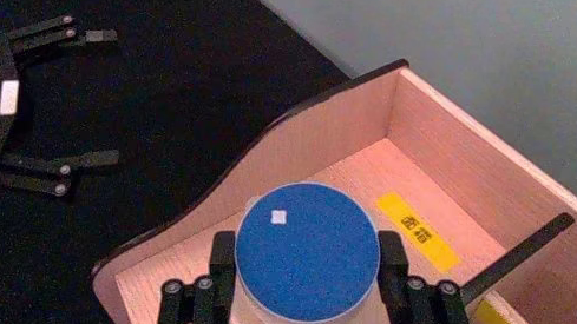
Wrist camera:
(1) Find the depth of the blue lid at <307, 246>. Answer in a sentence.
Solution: Looking through the camera, the blue lid at <307, 246> is about 0.151 meters away.
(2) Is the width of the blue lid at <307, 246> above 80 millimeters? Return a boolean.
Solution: False
